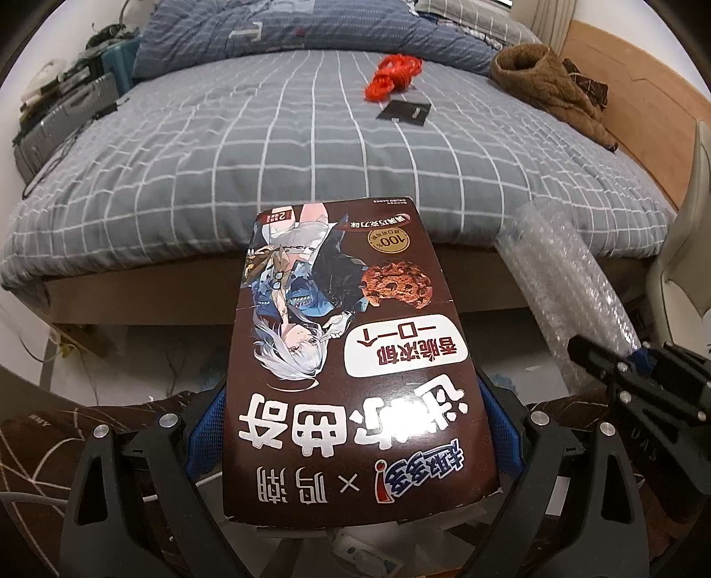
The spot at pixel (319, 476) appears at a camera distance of 2.7 inches.
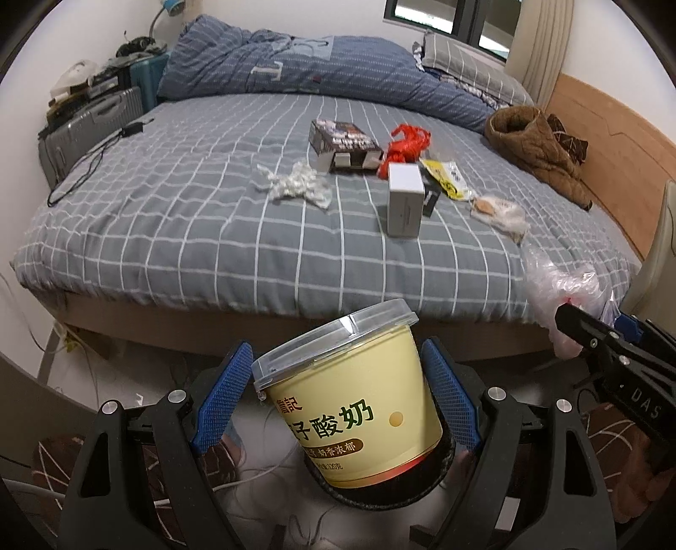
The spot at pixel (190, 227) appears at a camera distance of 11.2 inches.
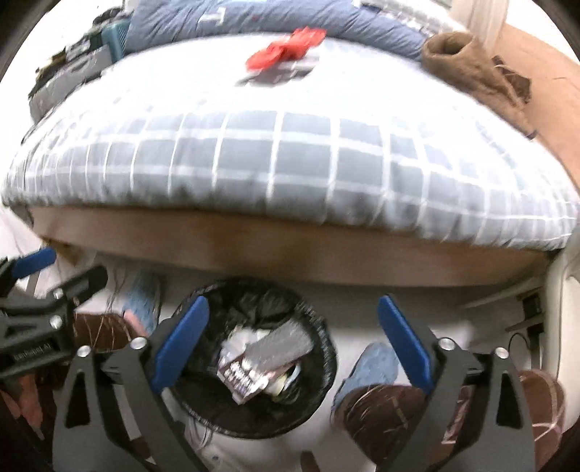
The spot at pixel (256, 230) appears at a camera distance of 10.3 inches.
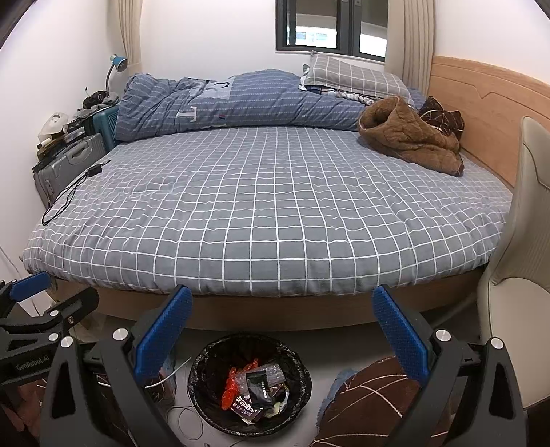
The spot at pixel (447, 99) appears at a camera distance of 36.4 inches.
